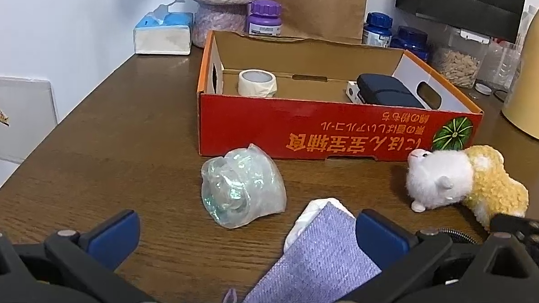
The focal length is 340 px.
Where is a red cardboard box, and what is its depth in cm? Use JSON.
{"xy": [337, 137], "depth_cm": 33.5}
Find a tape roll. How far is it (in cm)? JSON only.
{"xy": [256, 83], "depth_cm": 45.0}
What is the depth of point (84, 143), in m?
0.345
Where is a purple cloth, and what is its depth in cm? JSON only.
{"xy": [319, 264], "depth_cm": 21.7}
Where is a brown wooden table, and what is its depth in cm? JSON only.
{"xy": [106, 153], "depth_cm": 33.4}
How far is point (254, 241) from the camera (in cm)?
25.4
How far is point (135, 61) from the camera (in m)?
0.564
